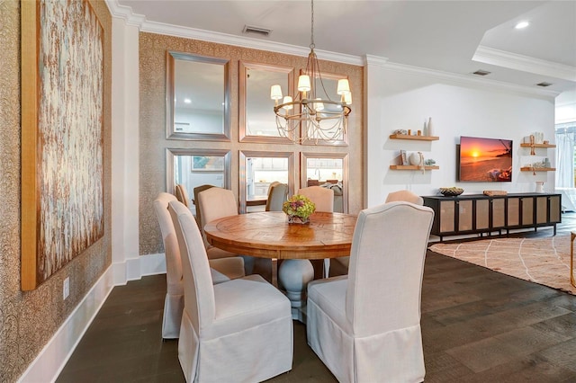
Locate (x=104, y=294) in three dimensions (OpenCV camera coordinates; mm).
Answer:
(-1711, 963, 2678)

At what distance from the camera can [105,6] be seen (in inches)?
112

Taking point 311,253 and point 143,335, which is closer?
point 311,253

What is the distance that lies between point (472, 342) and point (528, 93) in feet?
20.7

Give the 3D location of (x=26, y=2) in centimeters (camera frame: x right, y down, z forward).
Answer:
(-120, -87, 131)

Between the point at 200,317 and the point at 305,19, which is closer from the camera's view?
the point at 200,317

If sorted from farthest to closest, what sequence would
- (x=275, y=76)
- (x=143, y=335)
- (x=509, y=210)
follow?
(x=509, y=210) > (x=275, y=76) > (x=143, y=335)

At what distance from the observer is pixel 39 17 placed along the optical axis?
1.41 m

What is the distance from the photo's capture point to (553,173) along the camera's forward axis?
629cm

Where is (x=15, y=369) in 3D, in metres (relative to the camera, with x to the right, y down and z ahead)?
(-1.21, 0.79, 1.27)

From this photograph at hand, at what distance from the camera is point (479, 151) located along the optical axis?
546 centimetres

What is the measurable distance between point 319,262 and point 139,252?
2.15m

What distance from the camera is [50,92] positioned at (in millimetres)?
1557

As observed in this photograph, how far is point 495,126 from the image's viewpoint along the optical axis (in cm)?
570

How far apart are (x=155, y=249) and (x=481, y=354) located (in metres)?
3.28

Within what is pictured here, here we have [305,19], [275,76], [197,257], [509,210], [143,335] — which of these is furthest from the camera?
[509,210]

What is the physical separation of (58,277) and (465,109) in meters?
6.36

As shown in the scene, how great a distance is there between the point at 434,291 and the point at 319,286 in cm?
174

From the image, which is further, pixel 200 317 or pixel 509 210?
pixel 509 210

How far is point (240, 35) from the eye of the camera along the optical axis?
3.70 metres

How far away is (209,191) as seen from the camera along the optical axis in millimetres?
2844

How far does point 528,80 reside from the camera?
546 centimetres

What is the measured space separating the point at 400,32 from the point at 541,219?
471 centimetres
